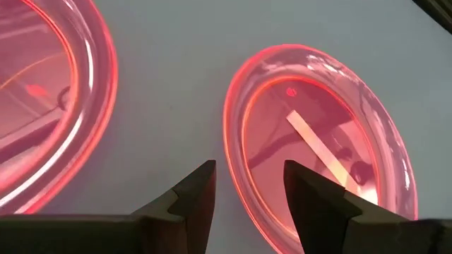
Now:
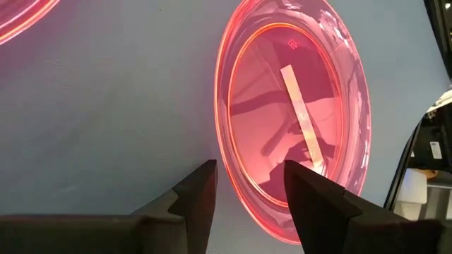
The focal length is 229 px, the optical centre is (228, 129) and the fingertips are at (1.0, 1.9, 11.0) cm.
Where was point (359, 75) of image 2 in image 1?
[368, 97]
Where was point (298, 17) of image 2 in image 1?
[283, 70]
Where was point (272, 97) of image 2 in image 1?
[284, 140]
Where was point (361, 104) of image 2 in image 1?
[382, 122]
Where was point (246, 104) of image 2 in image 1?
[262, 154]
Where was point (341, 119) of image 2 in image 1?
[367, 141]
